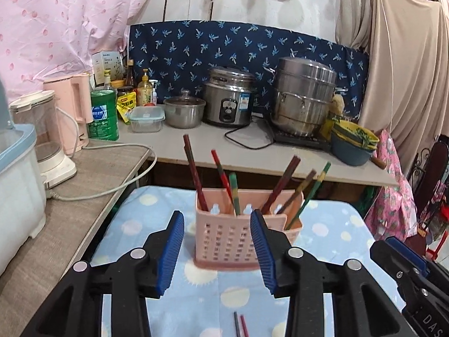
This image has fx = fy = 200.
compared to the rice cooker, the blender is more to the left in this shot.
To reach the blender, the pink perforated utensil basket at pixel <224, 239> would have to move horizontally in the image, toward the left.
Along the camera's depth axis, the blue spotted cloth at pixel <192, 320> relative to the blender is closer.
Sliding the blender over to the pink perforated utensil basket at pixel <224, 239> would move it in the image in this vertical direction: down.
